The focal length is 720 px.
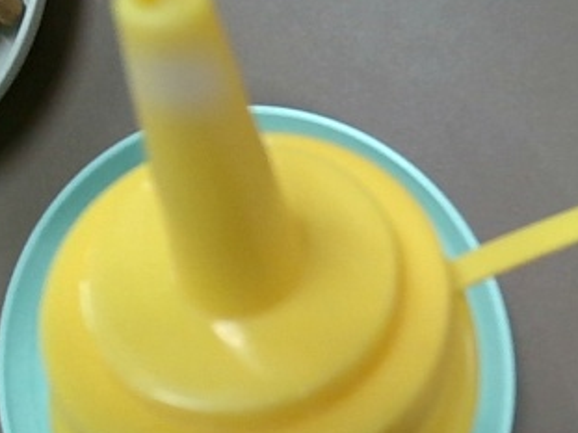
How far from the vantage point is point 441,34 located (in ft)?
0.922

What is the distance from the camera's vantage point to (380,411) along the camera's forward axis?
0.067m

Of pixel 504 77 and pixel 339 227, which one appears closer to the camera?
pixel 339 227

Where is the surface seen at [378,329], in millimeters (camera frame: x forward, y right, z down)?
(67, 8, 11)

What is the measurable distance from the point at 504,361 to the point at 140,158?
15.7cm

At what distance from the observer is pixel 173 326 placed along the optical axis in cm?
6.7

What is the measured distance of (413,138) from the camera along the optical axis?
28.1 cm

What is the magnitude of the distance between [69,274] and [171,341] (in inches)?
0.69

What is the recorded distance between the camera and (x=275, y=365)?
0.065 meters

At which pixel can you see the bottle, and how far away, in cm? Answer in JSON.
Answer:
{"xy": [261, 381], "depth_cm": 6.4}

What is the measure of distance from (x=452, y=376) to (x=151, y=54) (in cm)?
4.6

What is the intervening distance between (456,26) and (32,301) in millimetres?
199

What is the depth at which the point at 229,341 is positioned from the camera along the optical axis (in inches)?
2.58

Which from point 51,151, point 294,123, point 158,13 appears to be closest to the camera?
point 158,13

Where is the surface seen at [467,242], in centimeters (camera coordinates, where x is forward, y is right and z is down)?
(24.9, 6.3, 0.9)

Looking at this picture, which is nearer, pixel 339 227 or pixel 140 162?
pixel 339 227

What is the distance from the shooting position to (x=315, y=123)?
265mm

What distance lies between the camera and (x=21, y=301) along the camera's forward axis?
292 mm
